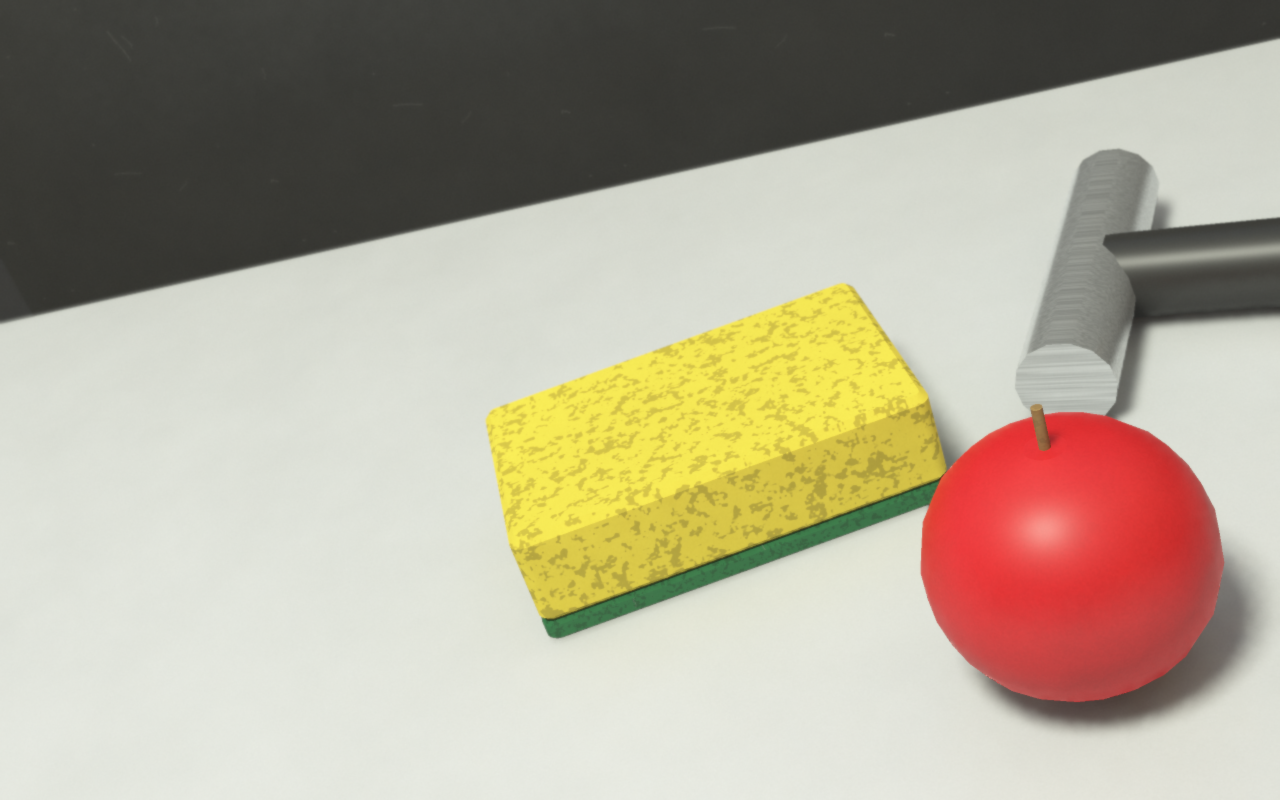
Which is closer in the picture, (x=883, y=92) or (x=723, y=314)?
(x=723, y=314)

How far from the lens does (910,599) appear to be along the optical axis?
1.348 feet

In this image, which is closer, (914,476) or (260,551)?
(914,476)

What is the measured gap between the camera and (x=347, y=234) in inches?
36.26

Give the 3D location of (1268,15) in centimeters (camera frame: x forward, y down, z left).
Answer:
(78.6, -18.1, -29.6)

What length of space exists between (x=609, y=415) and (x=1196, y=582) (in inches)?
6.96

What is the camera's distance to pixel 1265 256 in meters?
0.452

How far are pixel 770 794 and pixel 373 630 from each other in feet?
0.475

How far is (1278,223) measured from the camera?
17.93 inches

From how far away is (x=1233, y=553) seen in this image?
390mm

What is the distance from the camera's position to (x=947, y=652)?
0.391 metres

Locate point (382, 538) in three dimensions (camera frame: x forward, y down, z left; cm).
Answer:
(50.8, 4.2, 7.8)

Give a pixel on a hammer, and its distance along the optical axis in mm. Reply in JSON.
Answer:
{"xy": [1130, 281], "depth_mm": 468}

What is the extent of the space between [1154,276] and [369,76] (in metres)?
0.509

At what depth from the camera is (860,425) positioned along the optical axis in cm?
42.4

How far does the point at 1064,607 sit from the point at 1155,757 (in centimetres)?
4.2

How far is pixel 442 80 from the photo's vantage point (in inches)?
33.94
